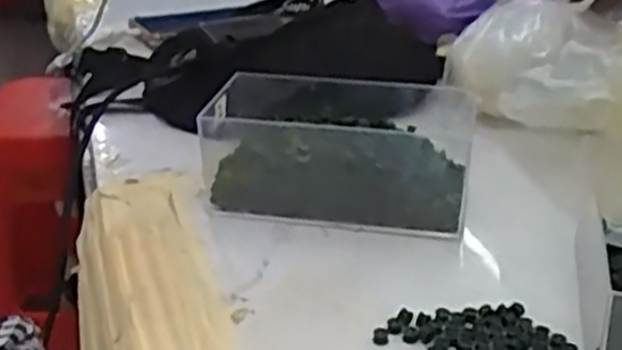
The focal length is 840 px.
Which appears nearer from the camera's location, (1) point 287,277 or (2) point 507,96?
(1) point 287,277

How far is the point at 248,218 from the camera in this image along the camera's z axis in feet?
1.839

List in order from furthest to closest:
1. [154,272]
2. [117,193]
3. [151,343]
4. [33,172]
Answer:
[33,172], [117,193], [154,272], [151,343]

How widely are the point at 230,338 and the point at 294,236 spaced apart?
10.2cm

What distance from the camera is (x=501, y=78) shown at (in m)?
0.625

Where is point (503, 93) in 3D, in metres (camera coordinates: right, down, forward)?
(0.147, -0.062, 0.638)

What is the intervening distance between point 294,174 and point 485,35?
24.6 centimetres

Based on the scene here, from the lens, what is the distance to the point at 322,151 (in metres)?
0.555

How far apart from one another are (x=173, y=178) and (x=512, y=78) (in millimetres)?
259

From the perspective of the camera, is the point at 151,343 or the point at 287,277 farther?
the point at 287,277

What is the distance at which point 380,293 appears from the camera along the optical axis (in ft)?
1.563

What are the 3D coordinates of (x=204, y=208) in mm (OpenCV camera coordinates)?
(-72, 23, 577)

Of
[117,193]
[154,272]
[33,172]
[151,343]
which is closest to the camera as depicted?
[151,343]

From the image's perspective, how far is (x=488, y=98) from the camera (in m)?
0.670

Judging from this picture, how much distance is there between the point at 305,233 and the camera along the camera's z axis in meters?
0.547

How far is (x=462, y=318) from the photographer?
1.510 feet

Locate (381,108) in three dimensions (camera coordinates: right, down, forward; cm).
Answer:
(5.2, -4.8, 61.1)

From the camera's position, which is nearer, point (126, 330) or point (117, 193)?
point (126, 330)

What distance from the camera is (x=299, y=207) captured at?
21.87 inches

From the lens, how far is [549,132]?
634mm

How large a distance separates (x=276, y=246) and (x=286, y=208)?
3.7 centimetres

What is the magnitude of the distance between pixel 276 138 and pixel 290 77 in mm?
70

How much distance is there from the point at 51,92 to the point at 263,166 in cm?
95.7
